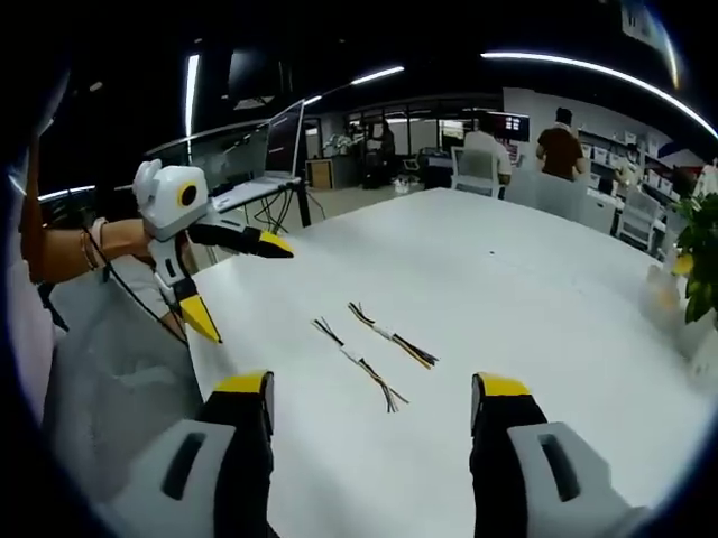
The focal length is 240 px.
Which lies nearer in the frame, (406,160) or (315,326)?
(315,326)

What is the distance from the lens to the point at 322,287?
1.375 feet

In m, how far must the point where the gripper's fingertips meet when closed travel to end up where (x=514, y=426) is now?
0.081

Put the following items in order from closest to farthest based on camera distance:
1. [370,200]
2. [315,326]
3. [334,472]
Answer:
[334,472] < [315,326] < [370,200]

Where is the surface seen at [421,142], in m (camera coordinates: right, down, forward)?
(1.120, -2.676, 4.288)

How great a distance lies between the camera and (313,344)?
30.0 cm

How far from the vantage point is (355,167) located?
176.33 inches

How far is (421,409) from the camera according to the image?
8.25 inches

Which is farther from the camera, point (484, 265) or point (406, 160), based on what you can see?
point (406, 160)

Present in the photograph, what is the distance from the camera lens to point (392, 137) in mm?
4443

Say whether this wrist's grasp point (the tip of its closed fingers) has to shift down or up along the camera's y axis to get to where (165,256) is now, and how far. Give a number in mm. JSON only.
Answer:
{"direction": "up", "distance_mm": 71}

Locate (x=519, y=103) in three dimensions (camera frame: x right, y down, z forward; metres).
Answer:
(2.816, -3.106, 2.818)

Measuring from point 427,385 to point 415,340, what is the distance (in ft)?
0.233

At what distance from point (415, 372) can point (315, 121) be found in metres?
5.629

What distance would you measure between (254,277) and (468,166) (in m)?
2.470

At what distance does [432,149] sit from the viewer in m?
4.130

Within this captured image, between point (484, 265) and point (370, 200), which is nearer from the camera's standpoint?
point (484, 265)

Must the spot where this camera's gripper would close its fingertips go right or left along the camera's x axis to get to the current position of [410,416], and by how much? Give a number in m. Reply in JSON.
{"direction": "right", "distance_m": 0.032}

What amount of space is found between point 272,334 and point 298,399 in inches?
4.80

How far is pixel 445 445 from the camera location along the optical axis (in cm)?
17.0

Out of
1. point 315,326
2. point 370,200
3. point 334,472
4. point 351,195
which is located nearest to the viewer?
point 334,472

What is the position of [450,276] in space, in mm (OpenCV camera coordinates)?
(155, 9, 422)

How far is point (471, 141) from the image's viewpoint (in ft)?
6.841

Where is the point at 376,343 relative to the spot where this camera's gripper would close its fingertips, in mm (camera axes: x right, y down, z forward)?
(1, 38, 170)

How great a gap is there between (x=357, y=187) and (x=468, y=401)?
456.2cm

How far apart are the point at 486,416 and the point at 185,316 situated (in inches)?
9.03

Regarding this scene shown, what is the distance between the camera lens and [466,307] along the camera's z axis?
342 mm
